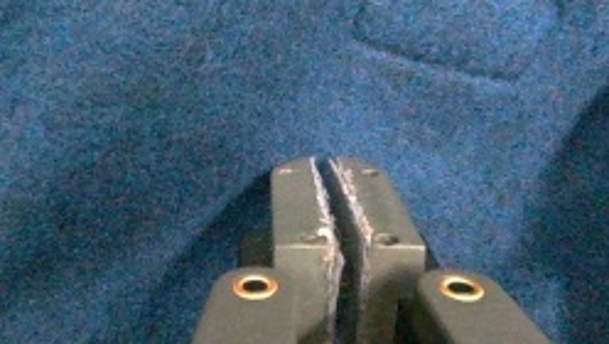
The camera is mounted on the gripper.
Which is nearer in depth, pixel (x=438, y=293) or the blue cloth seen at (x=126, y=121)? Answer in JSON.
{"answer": "pixel (x=438, y=293)"}
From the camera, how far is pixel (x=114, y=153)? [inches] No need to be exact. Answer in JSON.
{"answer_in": 4}
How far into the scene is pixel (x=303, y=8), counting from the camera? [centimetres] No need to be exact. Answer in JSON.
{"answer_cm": 11}
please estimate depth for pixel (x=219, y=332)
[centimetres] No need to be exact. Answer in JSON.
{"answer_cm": 6}
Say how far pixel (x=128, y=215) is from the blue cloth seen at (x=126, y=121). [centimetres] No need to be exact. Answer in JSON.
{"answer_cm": 2}
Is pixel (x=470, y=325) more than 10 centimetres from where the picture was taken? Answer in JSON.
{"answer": false}
